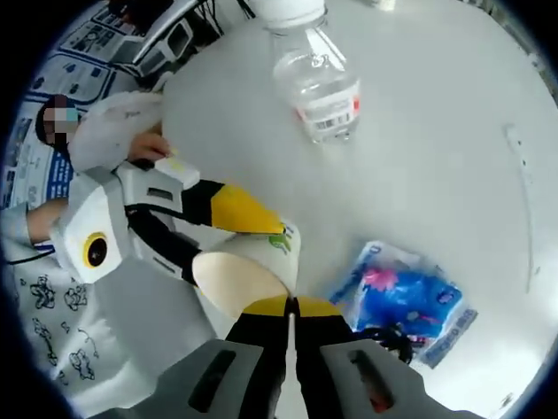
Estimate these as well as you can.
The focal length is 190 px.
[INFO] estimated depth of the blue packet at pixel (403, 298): 14.2 cm
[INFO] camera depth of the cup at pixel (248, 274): 10.8 cm
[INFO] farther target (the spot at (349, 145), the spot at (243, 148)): The spot at (243, 148)
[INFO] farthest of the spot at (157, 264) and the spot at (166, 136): The spot at (166, 136)
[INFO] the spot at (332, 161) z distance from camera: 20.1 cm
